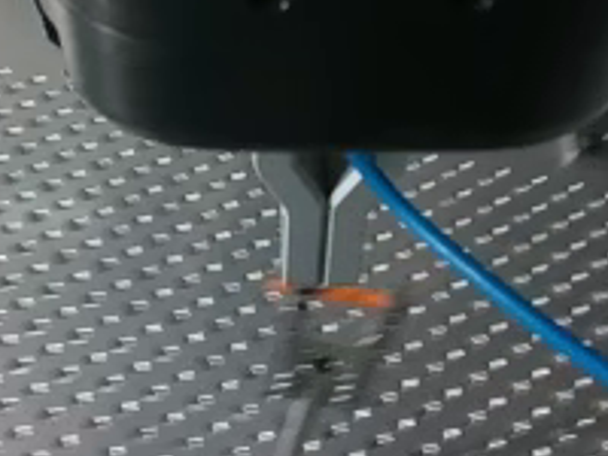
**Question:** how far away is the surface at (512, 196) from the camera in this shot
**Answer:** 19.7 inches.

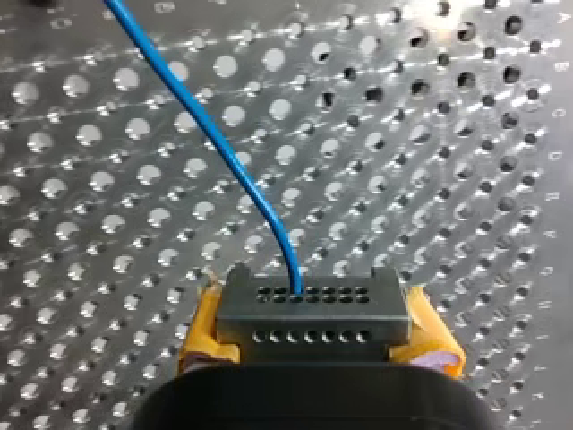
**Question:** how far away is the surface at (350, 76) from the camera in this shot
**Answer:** 9.1 inches.

